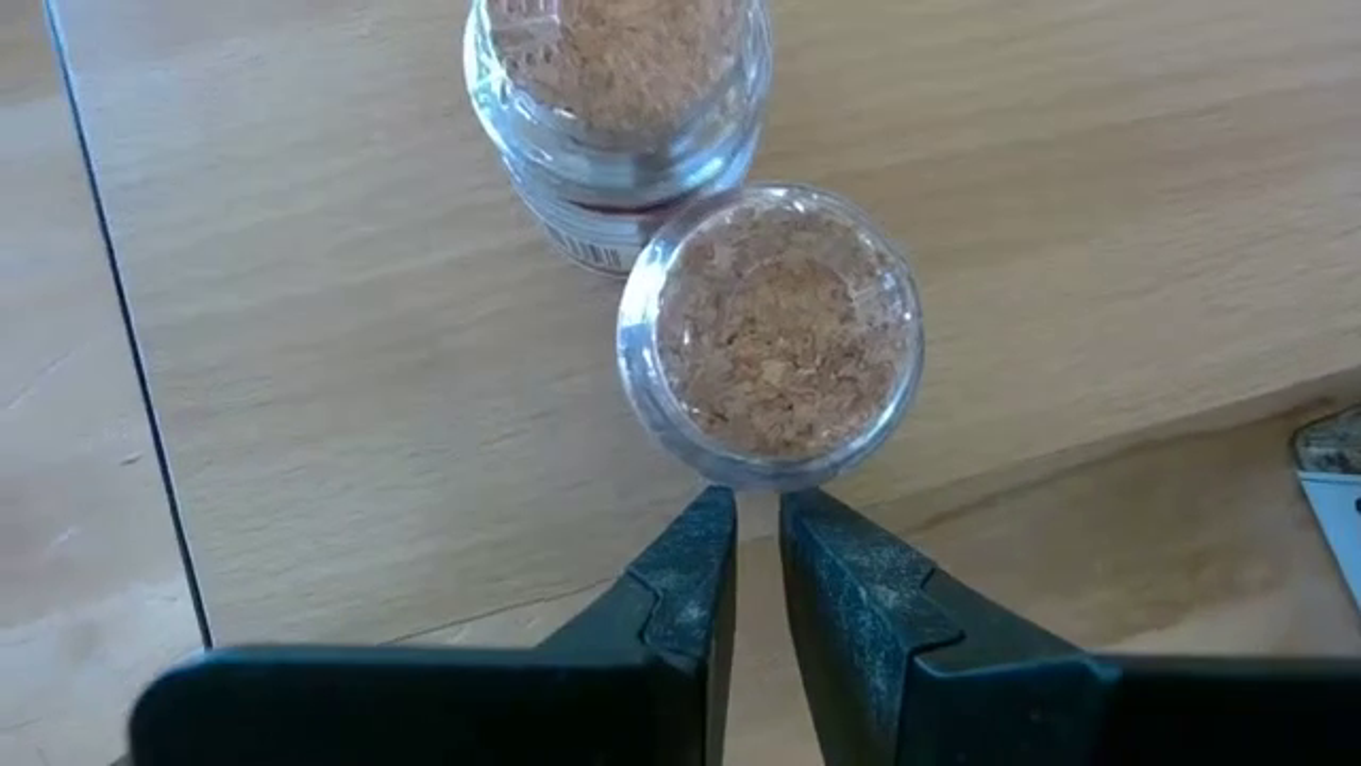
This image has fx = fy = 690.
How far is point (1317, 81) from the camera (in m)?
0.14
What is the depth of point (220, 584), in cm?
15.0
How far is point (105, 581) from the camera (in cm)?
17.9
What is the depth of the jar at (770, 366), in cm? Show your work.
True size ≈ 3.9 cm
Edges: (770, 186), (770, 488)
Size in pixels = 488 - 186 = 302 px
Depth = focal length · true size / size in pixels = 690 · 3.9 / 302 = 8.9 cm
